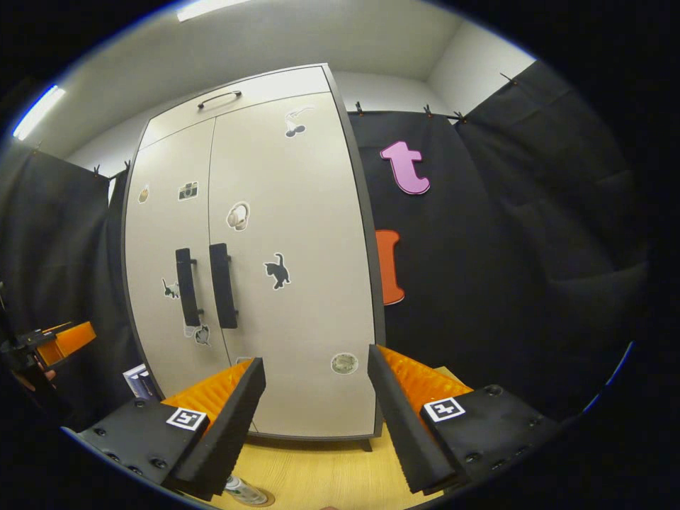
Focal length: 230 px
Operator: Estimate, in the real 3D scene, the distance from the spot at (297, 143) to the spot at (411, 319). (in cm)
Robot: 79.9 centimetres
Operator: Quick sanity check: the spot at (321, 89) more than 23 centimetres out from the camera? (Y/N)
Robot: Y
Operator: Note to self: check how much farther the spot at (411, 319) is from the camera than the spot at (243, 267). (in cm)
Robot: 52.7 centimetres
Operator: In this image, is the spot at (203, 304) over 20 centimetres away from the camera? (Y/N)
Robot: Y
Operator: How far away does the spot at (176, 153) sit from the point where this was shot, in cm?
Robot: 33.7 centimetres
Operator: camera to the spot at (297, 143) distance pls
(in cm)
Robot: 33.3 centimetres
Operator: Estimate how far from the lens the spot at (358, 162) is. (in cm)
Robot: 33.8 centimetres
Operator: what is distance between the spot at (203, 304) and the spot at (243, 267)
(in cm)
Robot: 10.6 centimetres
